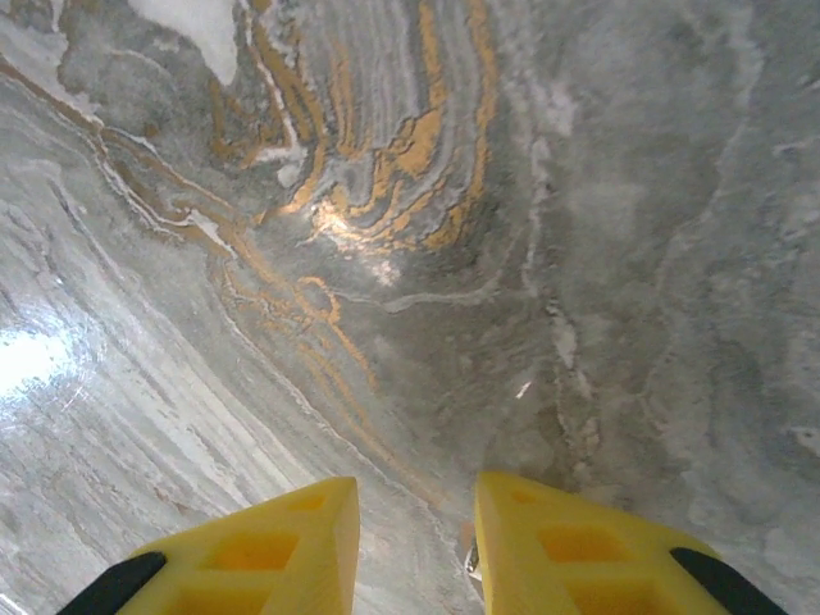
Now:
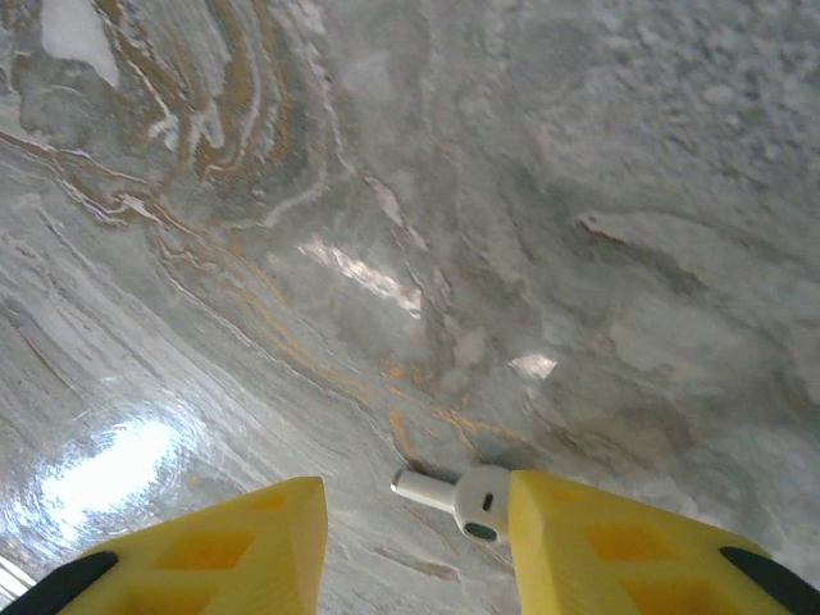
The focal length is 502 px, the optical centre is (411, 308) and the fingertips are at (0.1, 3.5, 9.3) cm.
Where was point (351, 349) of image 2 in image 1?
[444, 455]
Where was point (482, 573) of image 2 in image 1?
out of view
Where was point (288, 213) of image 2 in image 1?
[424, 306]
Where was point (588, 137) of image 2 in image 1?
out of view
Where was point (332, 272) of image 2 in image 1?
[455, 380]
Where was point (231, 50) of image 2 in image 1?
[422, 105]
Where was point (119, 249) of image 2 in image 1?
[163, 263]
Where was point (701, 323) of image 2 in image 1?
out of view
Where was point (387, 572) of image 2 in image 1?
out of view
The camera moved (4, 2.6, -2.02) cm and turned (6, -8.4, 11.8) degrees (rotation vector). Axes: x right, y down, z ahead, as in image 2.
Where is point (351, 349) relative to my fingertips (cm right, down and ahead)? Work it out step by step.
Match in image 1: (444, 455)
Lens distortion: small
With the camera's turn undone = (444, 455) rotated by (-6, 8.4, -11.8) degrees = (559, 500)
Disparity in x = 559 - 351 = 208 px
Pixels from centre = 559 - 411 = 148 px
Depth = (focal length · move right - pixels from centre · move ahead) / disparity = (502 · 4 - 148 · (-2.02)) / 208 = (2008 - (-298.96)) / 208 = 2306.96 / 208 = 11.1 cm
Right of the camera = (x - centre x) · depth / focal length = (351 - 411) · 11.1 / 502 = -1.3 cm
Down from the camera = (y - centre y) · depth / focal length = (349 - 308) · 11.1 / 502 = 0.9 cm
From the fingertips = (right, down, depth) - fingertips = (-1.3, 0.9, 11.1) - (0.1, 3.5, 9.3) = (-1.4, -2.6, 1.8) cm
Is that point where the fingertips would close? no
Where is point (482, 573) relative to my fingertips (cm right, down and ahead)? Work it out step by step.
Match in image 1: out of view, so can't triangulate
Estimated depth ≈ 12.6 cm
Right of the camera = (x - centre x) · depth / focal length = (482 - 411) · 12.6 / 502 = 1.8 cm
Down from the camera = (y - centre y) · depth / focal length = (573 - 308) · 12.6 / 502 = 6.7 cm
From the fingertips = (right, down, depth) - fingertips = (1.8, 6.7, 12.6) - (0.1, 3.5, 9.3) = (1.7, 3.2, 3.3) cm
Is that point where the fingertips would close? no
